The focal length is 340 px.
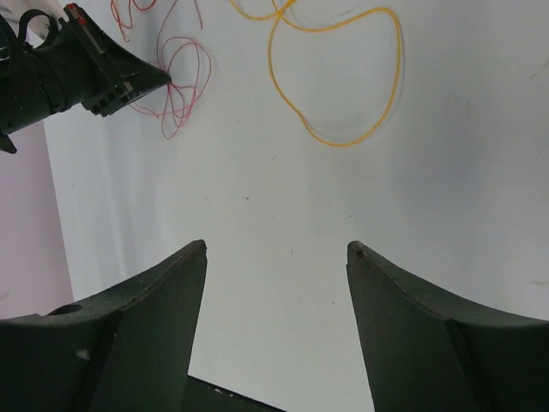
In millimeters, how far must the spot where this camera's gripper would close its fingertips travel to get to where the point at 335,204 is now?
170

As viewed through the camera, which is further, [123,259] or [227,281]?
[123,259]

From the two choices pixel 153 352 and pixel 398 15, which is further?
pixel 398 15

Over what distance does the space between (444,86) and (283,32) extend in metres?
0.16

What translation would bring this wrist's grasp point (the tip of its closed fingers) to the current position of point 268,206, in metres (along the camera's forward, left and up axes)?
(0.211, 0.010, 0.019)

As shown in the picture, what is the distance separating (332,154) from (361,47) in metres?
0.09

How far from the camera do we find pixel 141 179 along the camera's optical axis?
1.674 feet

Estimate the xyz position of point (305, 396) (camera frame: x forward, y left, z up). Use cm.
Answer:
(36.2, -3.0, -20.5)

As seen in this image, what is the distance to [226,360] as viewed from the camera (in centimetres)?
43.9

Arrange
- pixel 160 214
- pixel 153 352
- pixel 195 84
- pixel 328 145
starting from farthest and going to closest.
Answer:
1. pixel 160 214
2. pixel 195 84
3. pixel 328 145
4. pixel 153 352

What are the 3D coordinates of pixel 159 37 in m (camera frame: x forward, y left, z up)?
(0.442, 0.159, 0.227)

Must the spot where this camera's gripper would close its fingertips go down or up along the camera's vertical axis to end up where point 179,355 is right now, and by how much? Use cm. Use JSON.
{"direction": "down", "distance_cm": 3.2}

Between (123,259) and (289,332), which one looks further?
(123,259)

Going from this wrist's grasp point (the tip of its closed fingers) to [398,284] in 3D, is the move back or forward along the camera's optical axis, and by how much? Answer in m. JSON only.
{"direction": "back", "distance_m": 0.057}

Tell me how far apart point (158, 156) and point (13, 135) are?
47.9 centimetres

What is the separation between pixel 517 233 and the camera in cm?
22.5

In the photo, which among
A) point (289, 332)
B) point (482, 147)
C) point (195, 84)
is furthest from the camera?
point (195, 84)

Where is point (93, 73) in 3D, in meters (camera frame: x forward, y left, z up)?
(0.341, 0.190, 0.138)

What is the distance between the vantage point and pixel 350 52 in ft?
0.93

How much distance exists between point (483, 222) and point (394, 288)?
188mm

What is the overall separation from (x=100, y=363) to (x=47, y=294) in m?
0.85

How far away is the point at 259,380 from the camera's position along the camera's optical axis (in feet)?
1.32

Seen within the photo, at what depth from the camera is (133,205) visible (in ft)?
1.75

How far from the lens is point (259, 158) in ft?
1.18

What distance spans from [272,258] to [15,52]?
0.985 feet

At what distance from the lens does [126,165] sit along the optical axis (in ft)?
1.75

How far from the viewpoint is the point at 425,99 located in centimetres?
25.1
